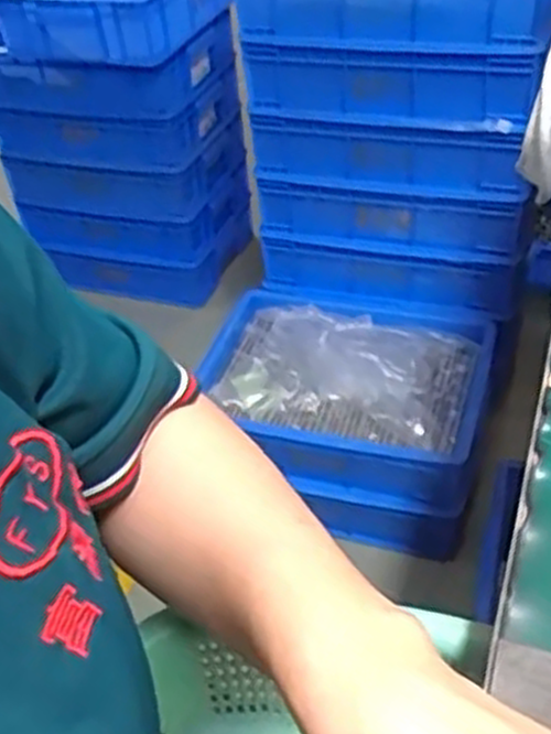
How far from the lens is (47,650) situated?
0.247 meters

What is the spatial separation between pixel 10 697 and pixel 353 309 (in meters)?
1.075

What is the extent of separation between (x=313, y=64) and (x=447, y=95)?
17.1cm

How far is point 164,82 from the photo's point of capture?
4.487 ft

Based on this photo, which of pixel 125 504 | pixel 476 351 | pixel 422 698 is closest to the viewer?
pixel 422 698

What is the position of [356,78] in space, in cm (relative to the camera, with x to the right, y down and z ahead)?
(10.2, -36.2, 107.7)

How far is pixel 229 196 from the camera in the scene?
157.6 cm

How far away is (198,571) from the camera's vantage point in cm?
30.9

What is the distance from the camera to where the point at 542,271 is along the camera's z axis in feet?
4.833

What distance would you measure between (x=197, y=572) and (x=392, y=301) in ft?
3.271

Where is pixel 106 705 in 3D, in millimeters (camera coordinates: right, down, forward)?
(-50, 100, 258)

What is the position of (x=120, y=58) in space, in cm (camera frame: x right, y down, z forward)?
(-22.7, -45.2, 125.7)

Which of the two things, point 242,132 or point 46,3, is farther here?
point 242,132

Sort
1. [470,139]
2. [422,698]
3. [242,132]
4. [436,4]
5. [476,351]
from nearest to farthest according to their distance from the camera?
[422,698] < [436,4] < [470,139] < [476,351] < [242,132]

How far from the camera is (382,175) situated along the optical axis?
1167 millimetres

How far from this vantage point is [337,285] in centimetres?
129.5

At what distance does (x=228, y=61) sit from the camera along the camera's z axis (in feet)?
4.887

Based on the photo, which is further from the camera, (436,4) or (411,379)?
(411,379)

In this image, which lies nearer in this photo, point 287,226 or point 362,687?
point 362,687

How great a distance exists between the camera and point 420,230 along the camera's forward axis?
1209 mm

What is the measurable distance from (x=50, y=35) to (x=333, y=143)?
463mm

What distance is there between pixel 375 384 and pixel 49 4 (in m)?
0.717

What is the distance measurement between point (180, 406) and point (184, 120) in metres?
1.130
